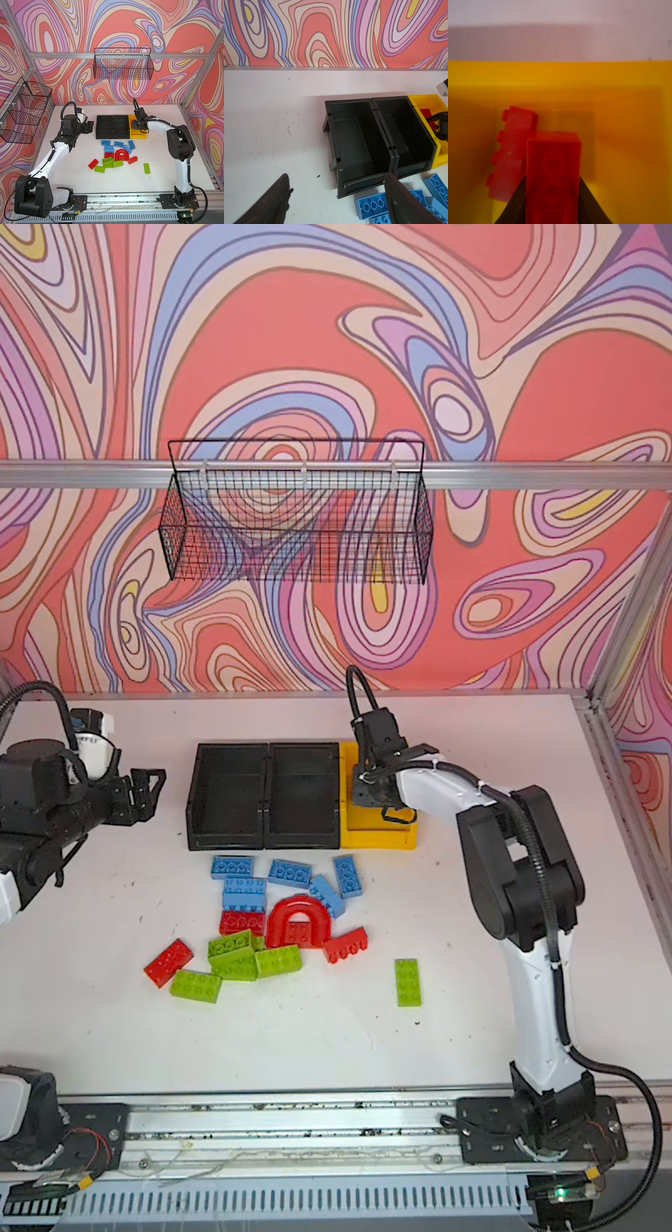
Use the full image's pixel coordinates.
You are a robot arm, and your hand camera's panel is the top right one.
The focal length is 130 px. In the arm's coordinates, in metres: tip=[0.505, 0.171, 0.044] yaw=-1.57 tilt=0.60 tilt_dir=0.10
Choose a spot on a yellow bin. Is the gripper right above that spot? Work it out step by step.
Yellow bin: at (630, 77)
Spot straight below the gripper: (548, 183)
Gap right in the picture ~ 0.036 m
Gap up in the picture ~ 0.057 m
Picture right, in the arm's axes = (cos(yaw), sin(yaw)) = (cos(-1.57), sin(-1.57)) = (0.001, -1.000)
Picture up, in the arm's axes = (-sin(yaw), cos(yaw)) = (1.000, 0.001)
Move = gap right * picture right + gap up * picture up = 0.036 * (0.001, -1.000) + 0.057 * (1.000, 0.001) = (0.057, -0.036) m
Goal = tip + move = (0.505, 0.171) + (0.057, -0.036) = (0.562, 0.135) m
Length of the move = sqrt(0.057**2 + (-0.036)**2) = 0.067 m
Lined up (within 0.02 m)? 0.067 >= 0.02, so no
